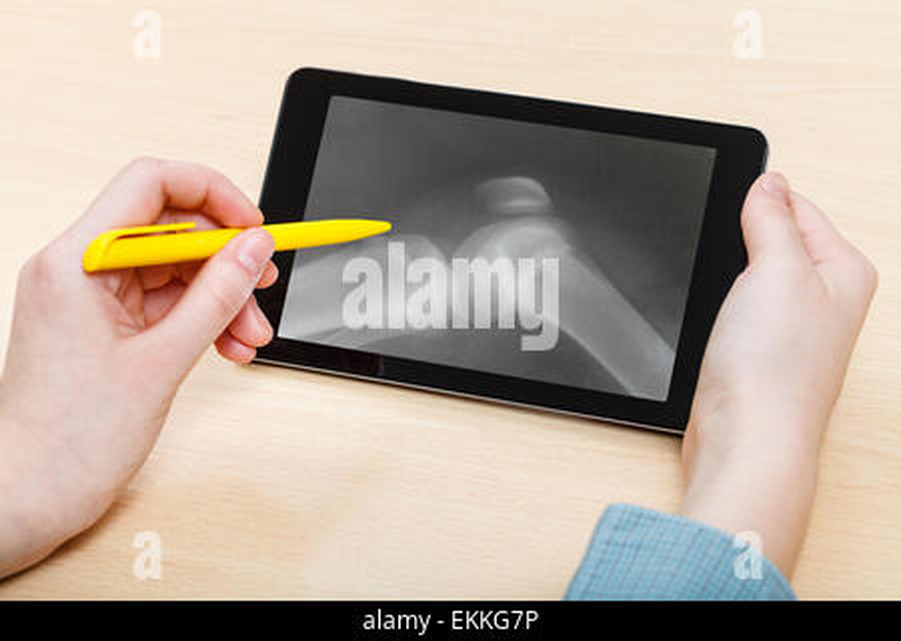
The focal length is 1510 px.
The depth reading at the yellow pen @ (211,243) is 0.576 m.
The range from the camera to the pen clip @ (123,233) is 0.563 m.
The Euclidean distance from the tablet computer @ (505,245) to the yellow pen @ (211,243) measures 0.119 m.
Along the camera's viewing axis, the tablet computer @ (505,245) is 0.610 m out.
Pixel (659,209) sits 0.607 m from the camera.
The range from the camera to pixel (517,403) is 0.598 m.
